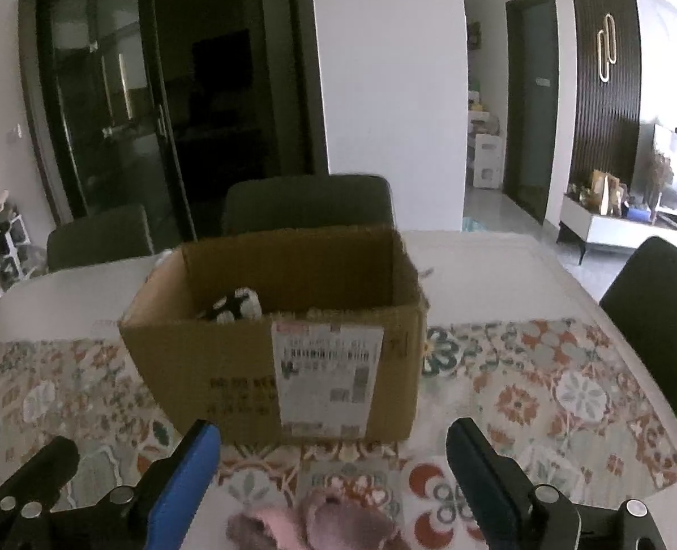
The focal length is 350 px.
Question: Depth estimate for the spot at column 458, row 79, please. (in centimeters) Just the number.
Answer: 122.1

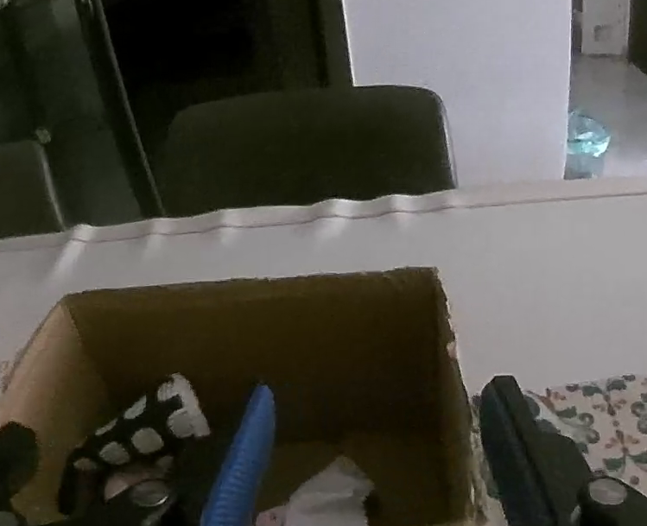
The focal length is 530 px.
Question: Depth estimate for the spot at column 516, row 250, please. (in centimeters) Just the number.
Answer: 50.1

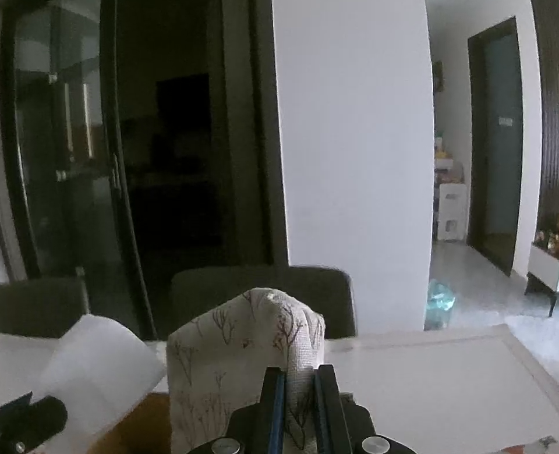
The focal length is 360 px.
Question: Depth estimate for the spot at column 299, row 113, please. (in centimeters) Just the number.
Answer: 130.6

